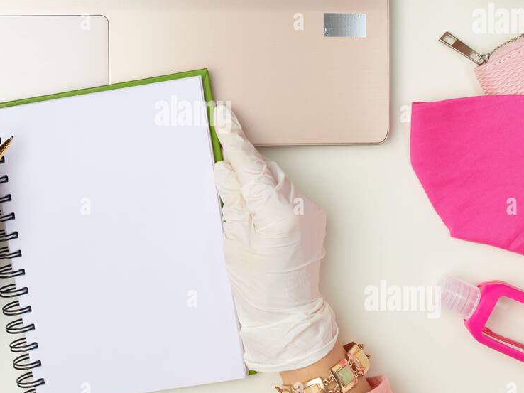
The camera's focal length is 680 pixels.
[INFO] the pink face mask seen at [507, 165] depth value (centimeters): 45.3
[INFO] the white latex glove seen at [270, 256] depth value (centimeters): 44.0
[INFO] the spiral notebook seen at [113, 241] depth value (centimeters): 45.6
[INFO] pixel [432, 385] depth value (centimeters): 47.5
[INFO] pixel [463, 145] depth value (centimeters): 45.7
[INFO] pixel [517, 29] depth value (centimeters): 46.9
